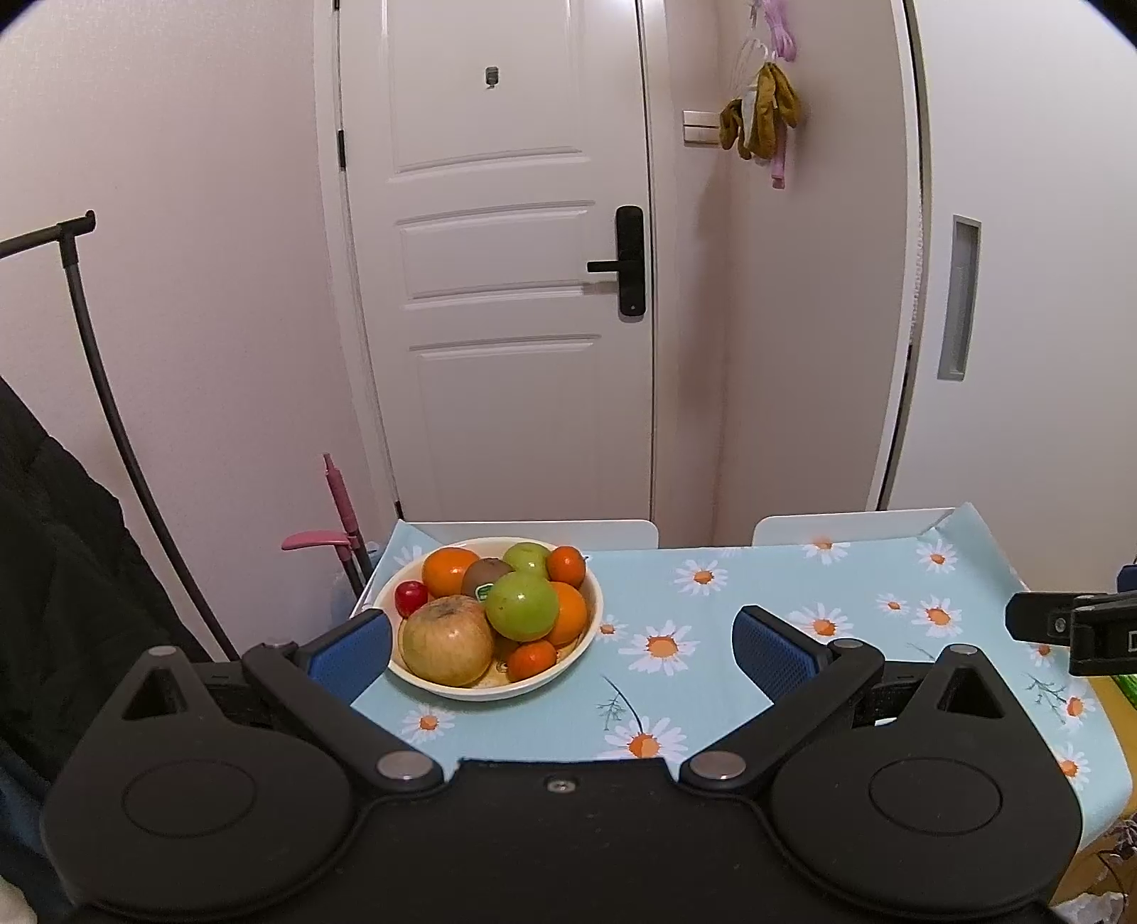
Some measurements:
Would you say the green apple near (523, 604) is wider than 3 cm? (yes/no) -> yes
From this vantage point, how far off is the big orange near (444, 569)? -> 46.0 cm
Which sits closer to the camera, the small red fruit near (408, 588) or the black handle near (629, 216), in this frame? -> the small red fruit
